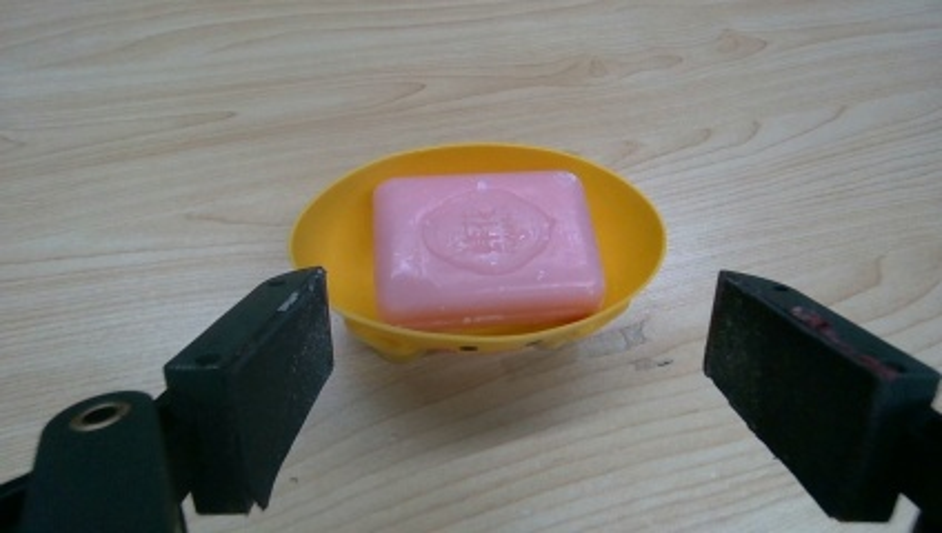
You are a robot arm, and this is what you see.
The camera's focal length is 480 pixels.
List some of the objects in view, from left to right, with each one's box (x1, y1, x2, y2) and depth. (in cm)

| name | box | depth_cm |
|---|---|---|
| yellow soap dish | [289, 144, 667, 362] | 16.9 |
| pink soap bar | [373, 171, 604, 331] | 15.9 |

